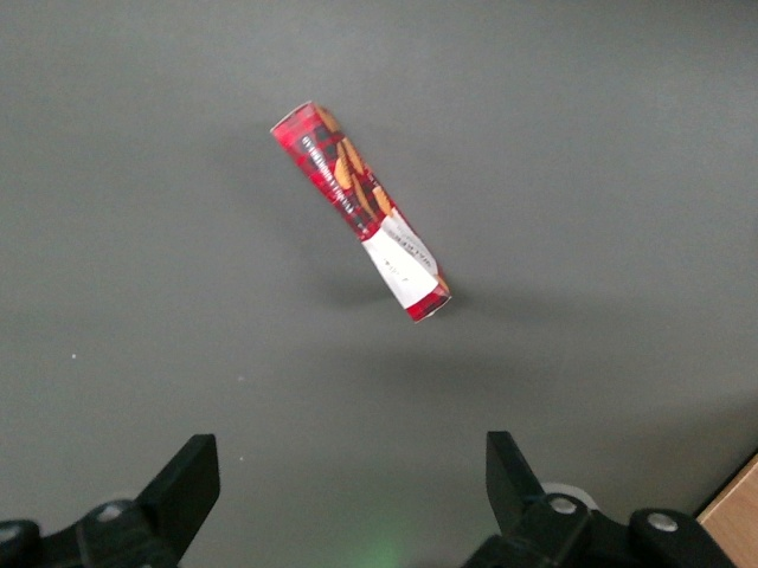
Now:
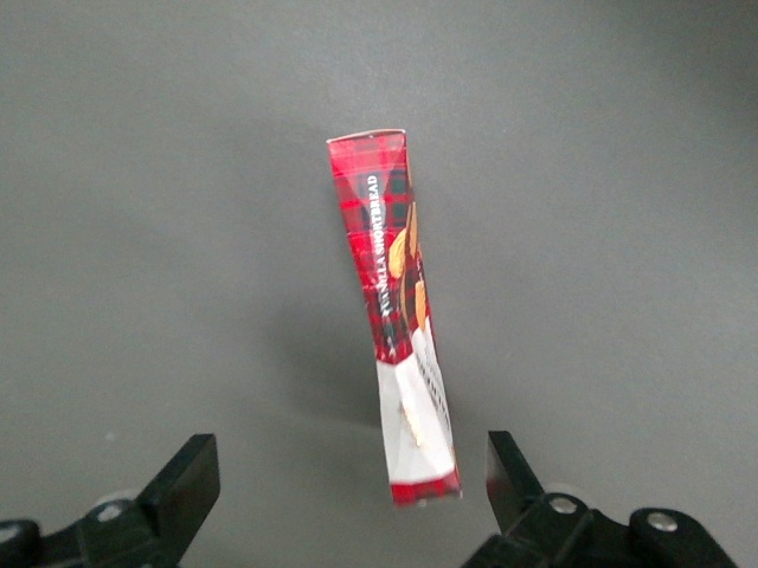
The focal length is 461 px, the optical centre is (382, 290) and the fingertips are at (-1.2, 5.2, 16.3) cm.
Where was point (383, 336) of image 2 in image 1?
[356, 225]
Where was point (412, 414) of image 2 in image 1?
[396, 262]
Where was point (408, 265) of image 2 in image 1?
[359, 180]
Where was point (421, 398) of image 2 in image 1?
[397, 251]
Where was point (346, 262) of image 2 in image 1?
[316, 193]
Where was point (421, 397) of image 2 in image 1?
[397, 251]
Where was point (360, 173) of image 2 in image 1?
[297, 139]
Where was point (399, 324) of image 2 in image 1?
[362, 214]
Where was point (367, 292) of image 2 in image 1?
[336, 205]
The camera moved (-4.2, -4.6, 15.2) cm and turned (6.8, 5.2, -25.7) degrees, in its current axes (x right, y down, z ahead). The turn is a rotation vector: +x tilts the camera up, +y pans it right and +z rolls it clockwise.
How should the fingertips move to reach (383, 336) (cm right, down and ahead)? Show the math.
In image 1: (356, 225)
Lens distortion: small
With the camera's turn undone = (356, 225) rotated by (-6.8, -5.2, 25.7) degrees = (334, 264)
Parallax in y = 264 - 336 = -72 px
Pixels from centre = 264 - 290 = -26 px
Depth = (focal length * move down - pixels from centre * move ahead) / parallax = (461 * (-4.6) - (-26) * 15.2) / (-72) = (-2120.6 - (-395.2)) / (-72) = -1725.4 / (-72) = 24.0 cm
Right of the camera = (x - centre x) * depth / focal length = (383 - 382) * 24.0 / 461 = 0.1 cm
Down from the camera = (y - centre y) * depth / focal length = (336 - 290) * 24.0 / 461 = 2.4 cm
From the fingertips = (right, down, depth) - fingertips = (0.1, 2.4, 24.0) - (-1.2, 5.2, 16.3) = (1.3, -2.8, 7.7) cm
Is that point where the fingertips would close? no
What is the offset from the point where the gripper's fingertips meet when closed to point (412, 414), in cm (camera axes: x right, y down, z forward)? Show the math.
In image 1: (396, 262)
Lens distortion: small
With the camera's turn undone = (396, 262) rotated by (-6.8, -5.2, 25.7) degrees = (354, 315)
Parallax in y = 315 - 414 = -99 px
Pixels from centre = 315 - 290 = 25 px
Depth = (focal length * move down - pixels from centre * move ahead) / parallax = (461 * (-4.6) - 25 * 15.2) / (-99) = (-2120.6 - 380) / (-99) = -2500.6 / (-99) = 25.3 cm
Right of the camera = (x - centre x) * depth / focal length = (412 - 382) * 25.3 / 461 = 1.6 cm
Down from the camera = (y - centre y) * depth / focal length = (414 - 290) * 25.3 / 461 = 6.8 cm
From the fingertips = (right, down, depth) - fingertips = (1.6, 6.8, 25.3) - (-1.2, 5.2, 16.3) = (2.8, 1.6, 9.0) cm
Is that point where the fingertips would close? no
